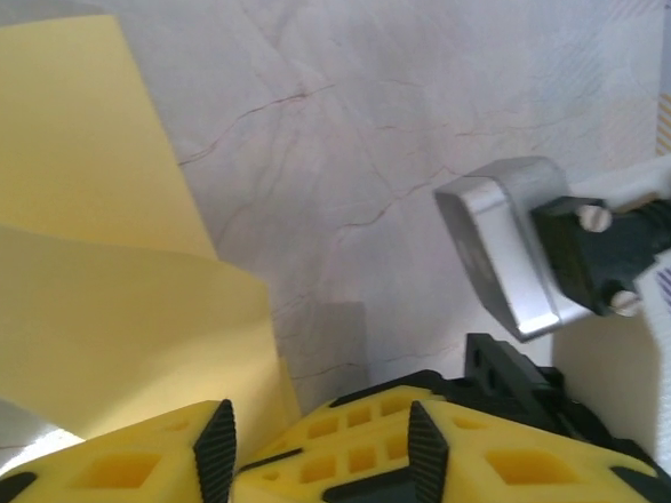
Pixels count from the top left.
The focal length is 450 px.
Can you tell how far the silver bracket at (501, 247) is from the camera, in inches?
approx. 4.2 inches
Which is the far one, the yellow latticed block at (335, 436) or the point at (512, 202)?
the yellow latticed block at (335, 436)
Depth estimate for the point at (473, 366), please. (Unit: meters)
approx. 0.161 meters
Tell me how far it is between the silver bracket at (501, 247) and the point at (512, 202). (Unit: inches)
approx. 0.4 inches
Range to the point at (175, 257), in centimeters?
approx. 11.3 centimeters
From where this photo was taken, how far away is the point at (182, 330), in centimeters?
approx. 11.6 centimeters
